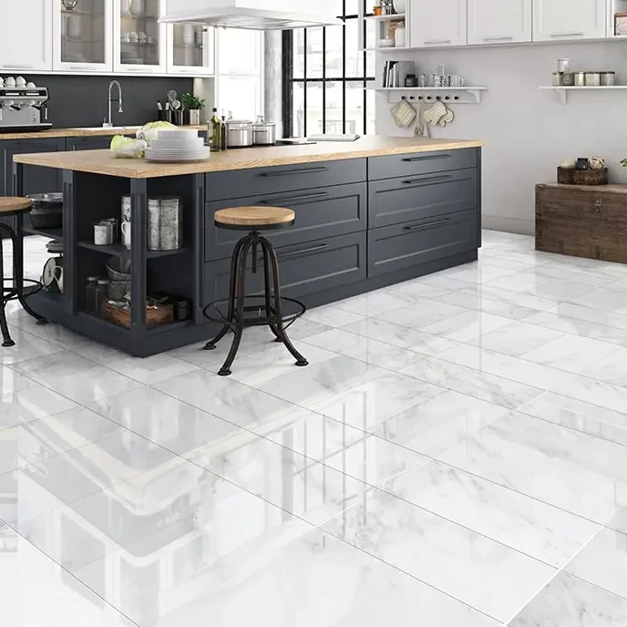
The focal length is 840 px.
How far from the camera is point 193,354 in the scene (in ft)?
12.7

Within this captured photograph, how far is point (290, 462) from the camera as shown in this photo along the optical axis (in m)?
2.72

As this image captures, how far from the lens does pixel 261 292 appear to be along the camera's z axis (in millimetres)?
4331

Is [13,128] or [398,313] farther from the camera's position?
[13,128]

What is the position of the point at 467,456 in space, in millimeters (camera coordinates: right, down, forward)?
(509, 470, 2754)

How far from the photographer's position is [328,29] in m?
8.55

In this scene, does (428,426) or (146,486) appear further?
(428,426)

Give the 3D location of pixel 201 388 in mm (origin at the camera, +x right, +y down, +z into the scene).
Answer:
(-453, 305, 3415)

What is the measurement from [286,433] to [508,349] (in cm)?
142

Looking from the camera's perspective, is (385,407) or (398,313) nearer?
(385,407)

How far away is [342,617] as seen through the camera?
6.24ft

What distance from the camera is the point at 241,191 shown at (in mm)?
4073

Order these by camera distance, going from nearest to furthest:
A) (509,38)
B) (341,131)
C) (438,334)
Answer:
(438,334)
(509,38)
(341,131)

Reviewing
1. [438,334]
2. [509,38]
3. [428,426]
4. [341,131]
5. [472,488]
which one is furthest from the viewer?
[341,131]

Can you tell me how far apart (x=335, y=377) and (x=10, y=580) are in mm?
1750

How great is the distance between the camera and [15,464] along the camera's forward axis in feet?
8.87

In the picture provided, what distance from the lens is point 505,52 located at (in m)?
6.83

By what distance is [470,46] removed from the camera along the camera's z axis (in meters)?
6.76

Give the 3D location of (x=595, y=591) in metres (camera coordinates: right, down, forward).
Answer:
(0.67, 0.66, 1.99)

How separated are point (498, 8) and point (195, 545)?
548cm

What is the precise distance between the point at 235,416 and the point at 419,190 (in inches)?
104

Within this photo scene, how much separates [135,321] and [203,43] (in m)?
5.22

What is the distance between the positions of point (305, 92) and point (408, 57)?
163 cm
